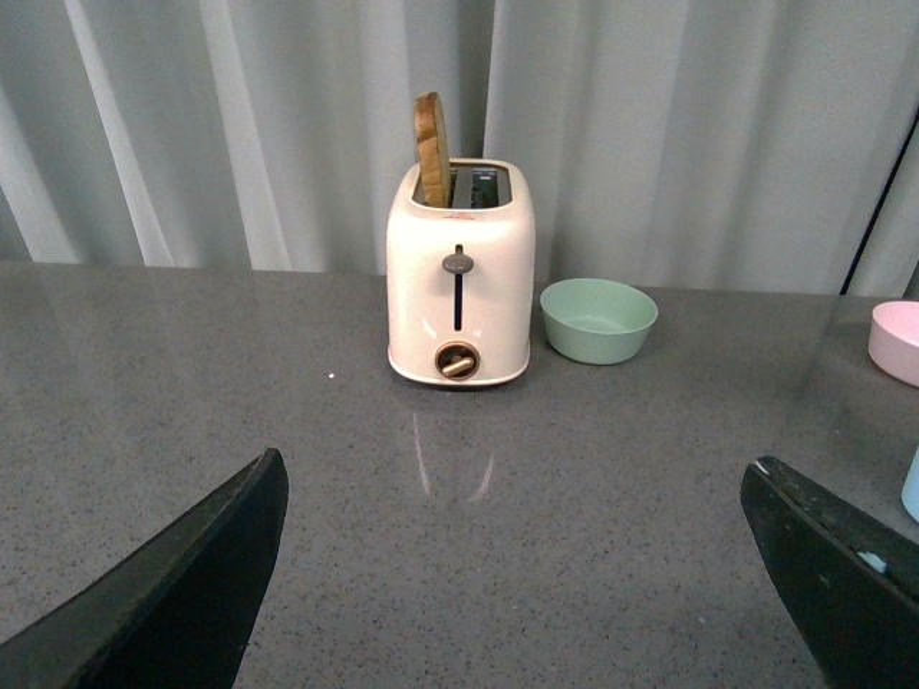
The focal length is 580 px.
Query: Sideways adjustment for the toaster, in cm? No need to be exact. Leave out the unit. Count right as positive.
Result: -1
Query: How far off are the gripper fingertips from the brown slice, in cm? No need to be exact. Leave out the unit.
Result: 44
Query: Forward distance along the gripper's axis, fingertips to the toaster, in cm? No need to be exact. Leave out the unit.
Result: 34
